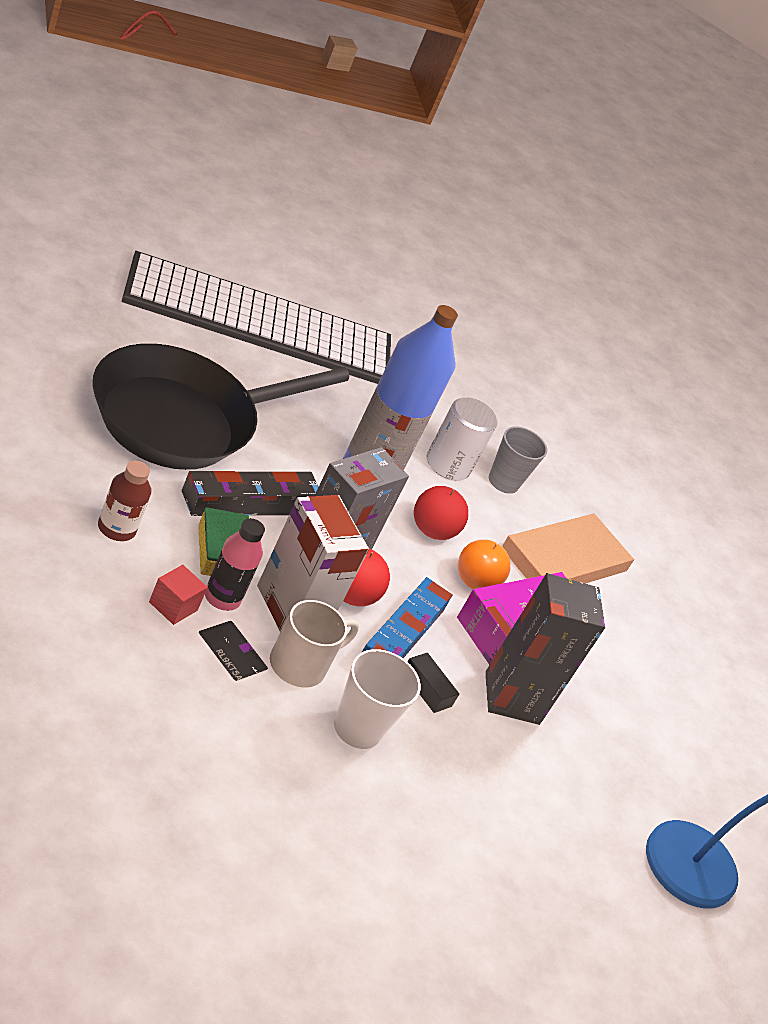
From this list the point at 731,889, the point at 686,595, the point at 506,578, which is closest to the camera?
the point at 731,889

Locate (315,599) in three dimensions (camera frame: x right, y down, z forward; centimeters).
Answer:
(-8.7, 11.1, 204.3)

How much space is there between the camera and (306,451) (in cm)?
237.5

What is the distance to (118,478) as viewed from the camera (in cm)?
206.2

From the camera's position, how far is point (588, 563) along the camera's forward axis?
2.382 meters

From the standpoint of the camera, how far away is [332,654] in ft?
6.596

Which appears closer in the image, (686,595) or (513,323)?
(686,595)

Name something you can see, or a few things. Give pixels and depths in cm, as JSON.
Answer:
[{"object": "can", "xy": [461, 438], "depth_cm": 239.5}]

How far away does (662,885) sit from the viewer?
201.1cm

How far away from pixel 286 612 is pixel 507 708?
0.318 meters

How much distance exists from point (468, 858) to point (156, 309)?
39.71 inches

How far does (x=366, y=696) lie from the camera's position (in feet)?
6.316

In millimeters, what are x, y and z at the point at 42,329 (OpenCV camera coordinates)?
(-498, -266, 2355)

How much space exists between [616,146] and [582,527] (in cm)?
135.8

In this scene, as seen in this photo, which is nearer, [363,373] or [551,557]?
[551,557]

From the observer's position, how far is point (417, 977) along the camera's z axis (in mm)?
1789

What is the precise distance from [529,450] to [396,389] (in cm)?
32.7

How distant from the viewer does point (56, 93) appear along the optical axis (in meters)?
2.830
